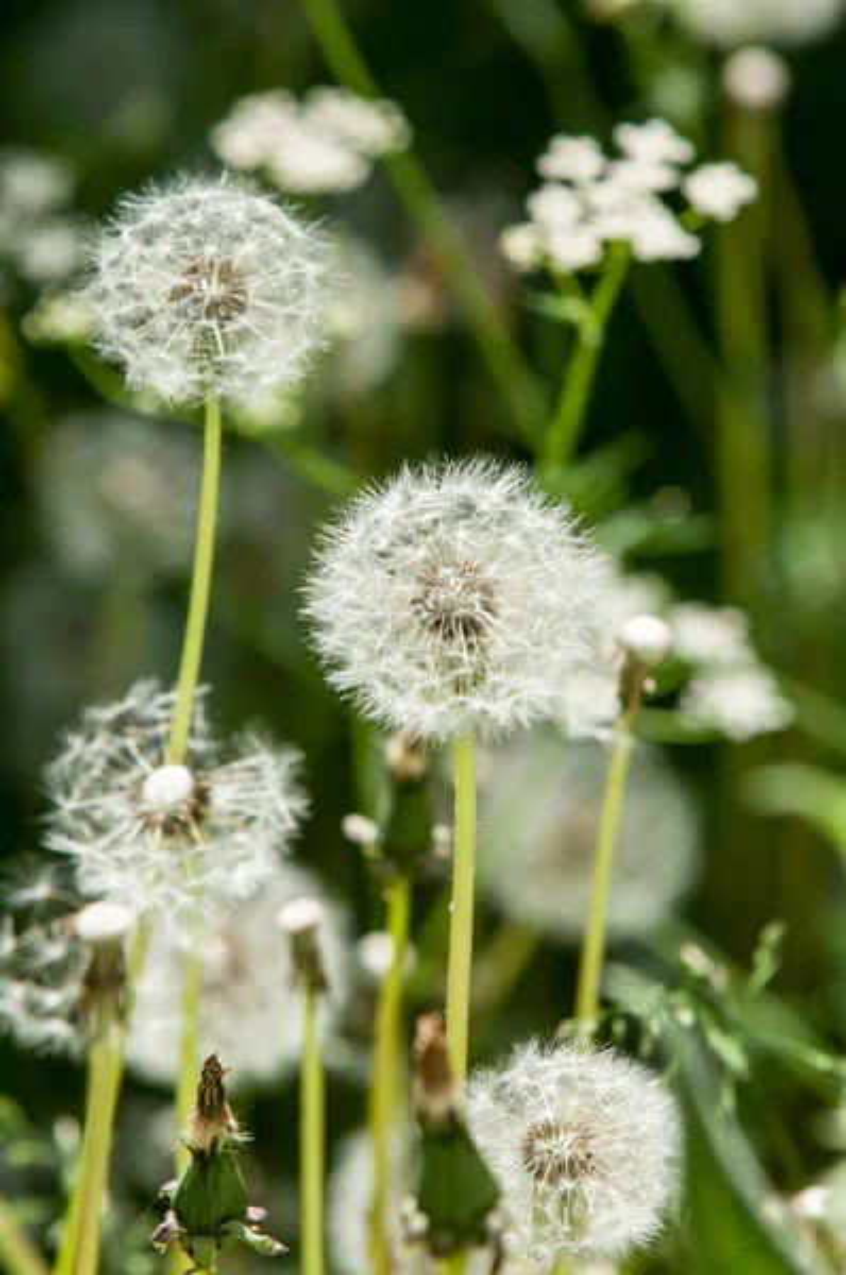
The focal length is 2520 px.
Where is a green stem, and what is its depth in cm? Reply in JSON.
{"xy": [198, 581], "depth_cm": 40.7}
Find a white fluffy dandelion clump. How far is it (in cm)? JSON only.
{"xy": [453, 600], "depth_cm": 39.5}
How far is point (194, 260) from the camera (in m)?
0.42
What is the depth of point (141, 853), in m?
0.42
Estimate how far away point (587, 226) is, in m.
0.52
